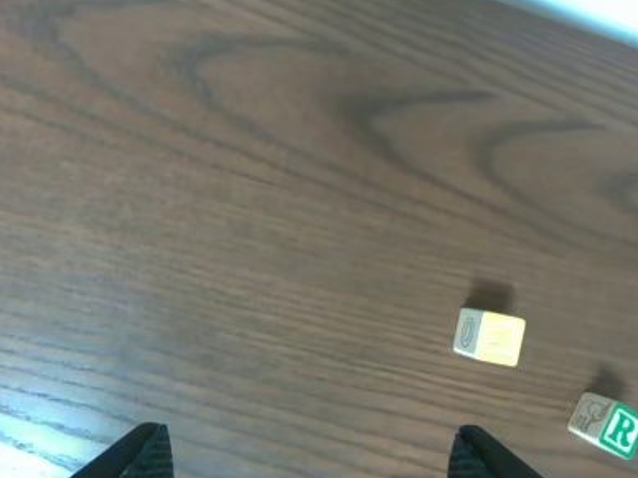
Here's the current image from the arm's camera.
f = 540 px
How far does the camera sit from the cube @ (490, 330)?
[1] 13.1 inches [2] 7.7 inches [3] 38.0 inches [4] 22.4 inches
1
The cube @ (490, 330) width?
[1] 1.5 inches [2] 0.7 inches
1
